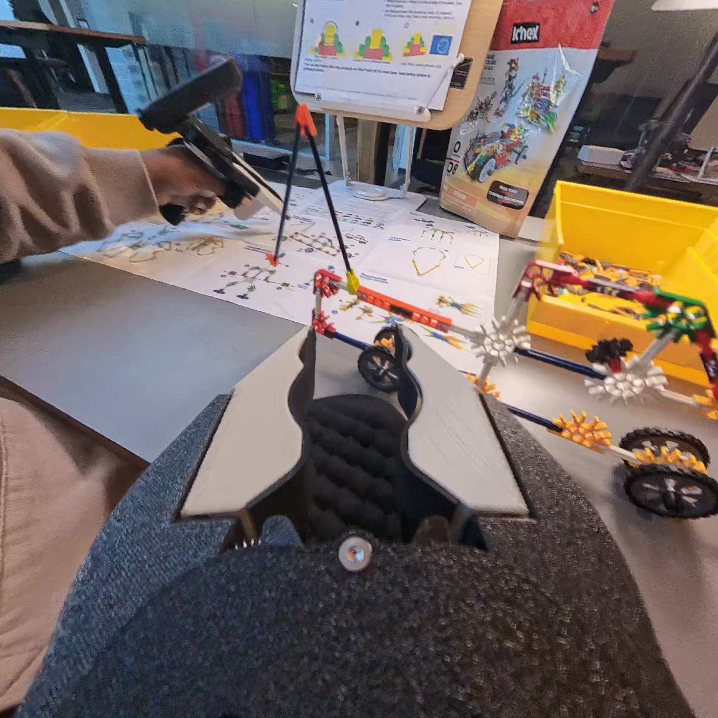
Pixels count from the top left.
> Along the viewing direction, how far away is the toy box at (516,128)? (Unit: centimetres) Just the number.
48.8
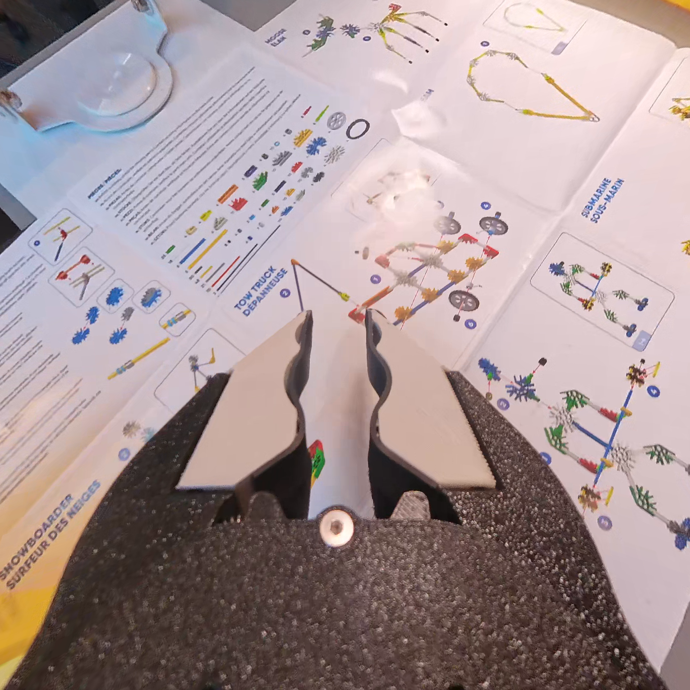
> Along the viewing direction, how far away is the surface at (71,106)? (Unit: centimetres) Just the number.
22.7
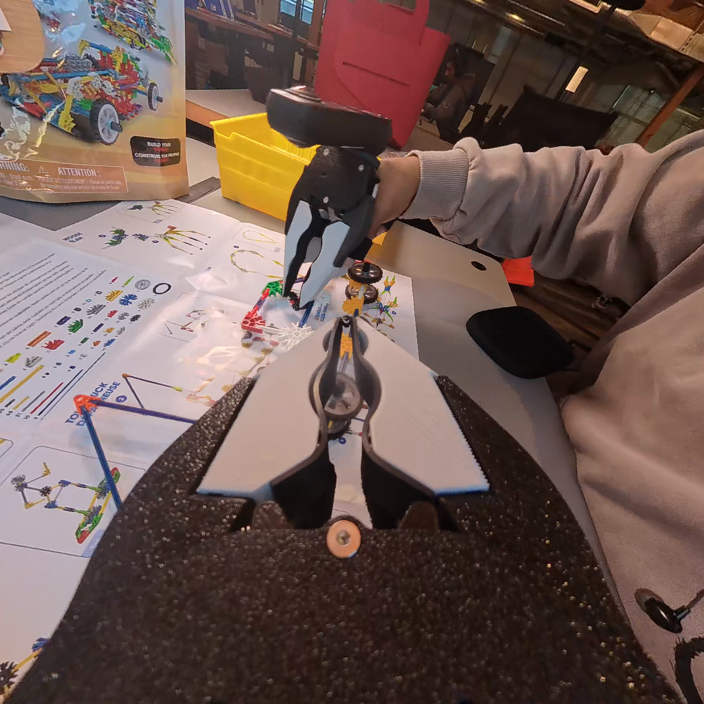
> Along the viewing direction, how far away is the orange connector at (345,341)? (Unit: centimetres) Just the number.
12.6
